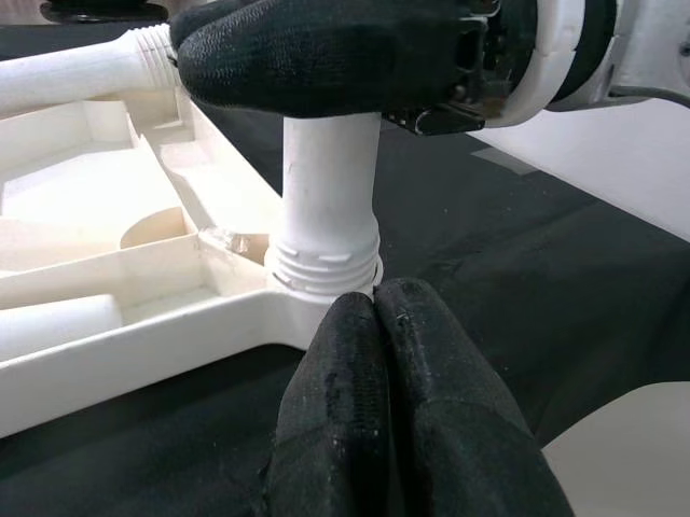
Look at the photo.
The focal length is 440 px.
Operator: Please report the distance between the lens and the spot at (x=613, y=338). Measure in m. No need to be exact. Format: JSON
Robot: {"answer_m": 0.28}
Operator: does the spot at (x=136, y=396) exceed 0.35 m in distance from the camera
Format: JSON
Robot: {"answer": false}
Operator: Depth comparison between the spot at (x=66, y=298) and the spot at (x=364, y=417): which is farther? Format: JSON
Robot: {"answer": "spot at (x=66, y=298)"}
